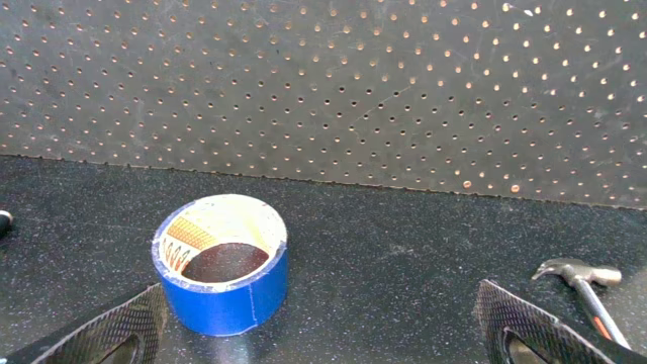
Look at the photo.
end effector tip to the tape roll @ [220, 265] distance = 193 millimetres
